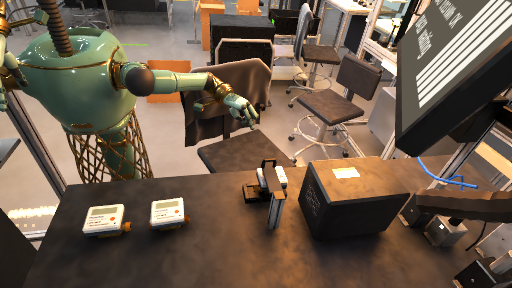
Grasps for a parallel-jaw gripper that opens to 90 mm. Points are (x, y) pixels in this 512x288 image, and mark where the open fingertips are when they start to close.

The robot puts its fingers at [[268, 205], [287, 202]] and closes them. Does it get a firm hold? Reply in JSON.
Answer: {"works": true}

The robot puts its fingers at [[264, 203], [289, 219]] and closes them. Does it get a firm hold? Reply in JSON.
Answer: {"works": false, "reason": "slips"}

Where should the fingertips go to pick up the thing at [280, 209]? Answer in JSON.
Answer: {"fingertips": [[267, 199], [288, 204]]}

